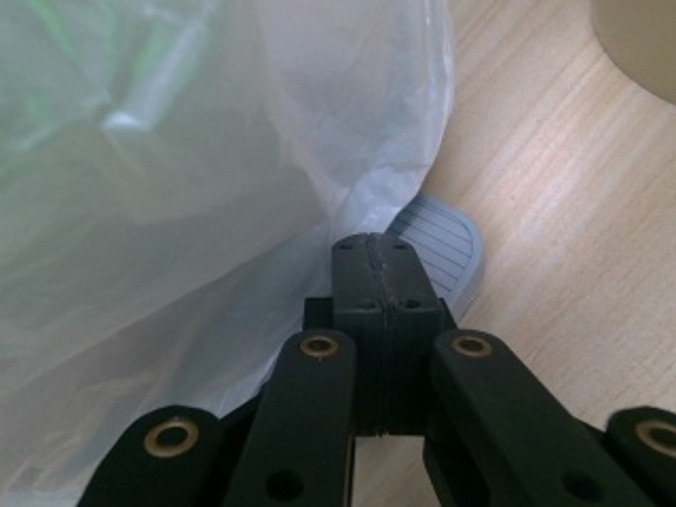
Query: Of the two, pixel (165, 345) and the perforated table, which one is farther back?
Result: I don't see any perforated table in this image.
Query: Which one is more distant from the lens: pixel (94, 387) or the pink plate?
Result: No pink plate in view, so I can't say.
